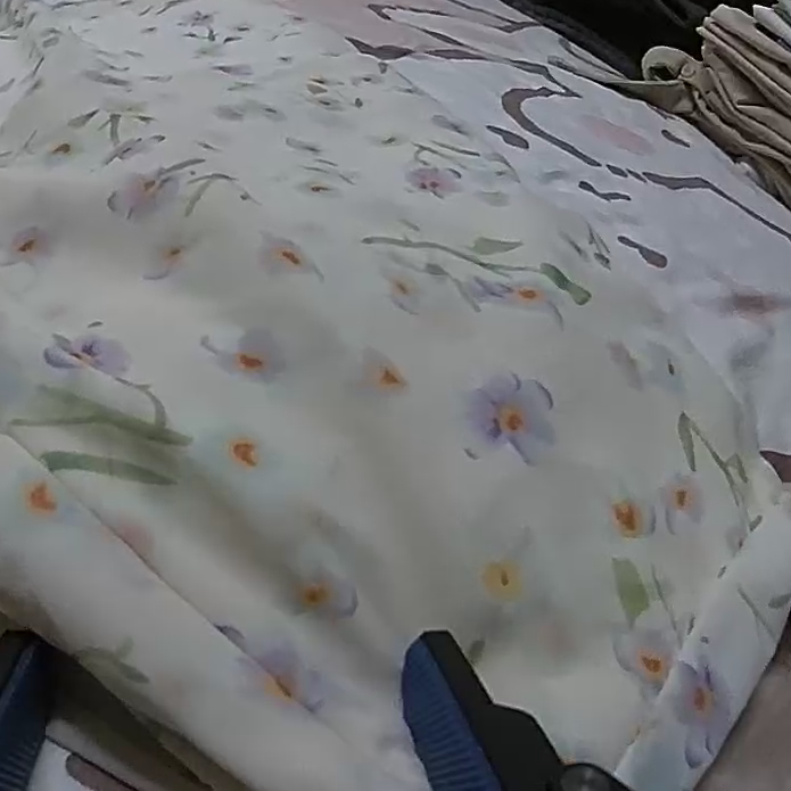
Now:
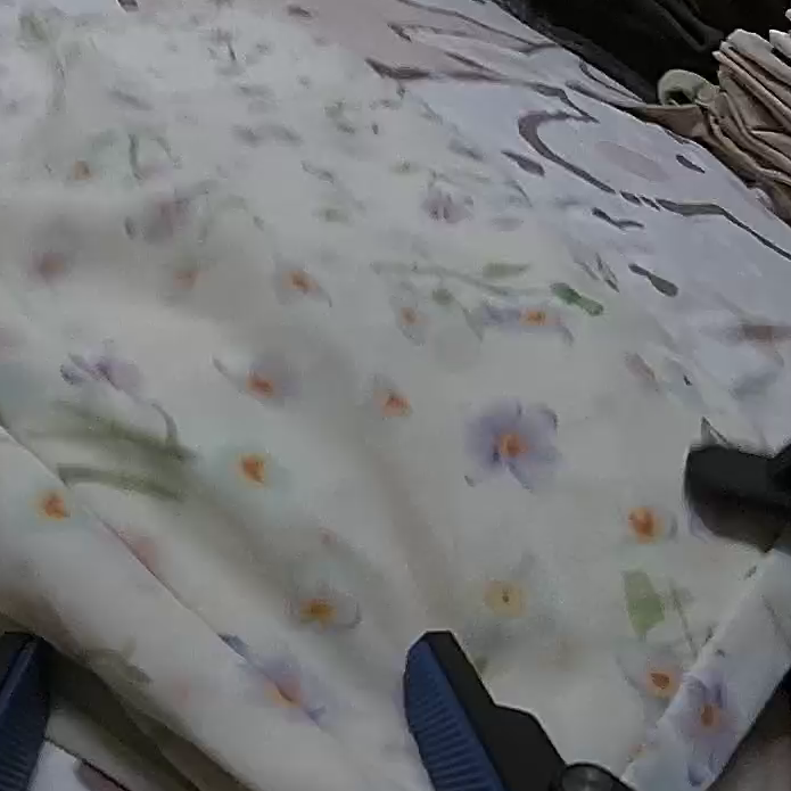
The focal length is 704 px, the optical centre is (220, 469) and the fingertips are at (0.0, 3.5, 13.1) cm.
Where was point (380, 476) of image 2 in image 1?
[374, 454]
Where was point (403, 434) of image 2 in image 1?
[397, 409]
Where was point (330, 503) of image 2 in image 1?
[324, 484]
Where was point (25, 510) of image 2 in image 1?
[12, 502]
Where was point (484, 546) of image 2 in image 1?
[481, 525]
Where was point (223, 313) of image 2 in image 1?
[210, 290]
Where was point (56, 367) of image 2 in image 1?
[40, 351]
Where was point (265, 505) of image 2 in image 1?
[258, 489]
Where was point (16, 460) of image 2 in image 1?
[1, 450]
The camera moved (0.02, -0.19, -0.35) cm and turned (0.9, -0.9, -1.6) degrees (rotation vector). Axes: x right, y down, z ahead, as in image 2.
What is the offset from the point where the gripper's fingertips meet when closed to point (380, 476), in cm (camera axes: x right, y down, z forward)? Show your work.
Same point in image 1: (374, 454)
Lens distortion: small
Corrected for the turn = (374, 454) rotated by (-0.9, 0.9, 1.6) degrees = (386, 470)
Parallax in x = 386 - 380 = 6 px, too small to triangulate
Depth by eye ≈ 13.3 cm
Right of the camera = (x - centre x) × depth / focal length = (380 - 220) × 13.3 / 704 = 3.0 cm
Down from the camera = (y - centre y) × depth / focal length = (476 - 469) × 13.3 / 704 = 0.1 cm
Offset = (right, down, depth) - fingertips = (3.0, 0.1, 13.3) - (0.0, 3.5, 13.1) = (3.0, -3.4, 0.2) cm
Would the fingertips close on that exact spot? no
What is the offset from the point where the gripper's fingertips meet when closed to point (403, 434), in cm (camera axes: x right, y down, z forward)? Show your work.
Same point in image 1: (397, 409)
Lens distortion: small
Corrected for the turn = (397, 409) rotated by (-0.9, 0.9, 1.6) degrees = (410, 425)
Parallax in y = 425 - 434 = -9 px, too small to triangulate
Depth by eye ≈ 13.8 cm
Right of the camera = (x - centre x) × depth / focal length = (403 - 220) × 13.8 / 704 = 3.6 cm
Down from the camera = (y - centre y) × depth / focal length = (434 - 469) × 13.8 / 704 = -0.7 cm
Offset = (right, down, depth) - fingertips = (3.6, -0.7, 13.8) - (0.0, 3.5, 13.1) = (3.6, -4.2, 0.7) cm
Would the fingertips close on that exact spot? no
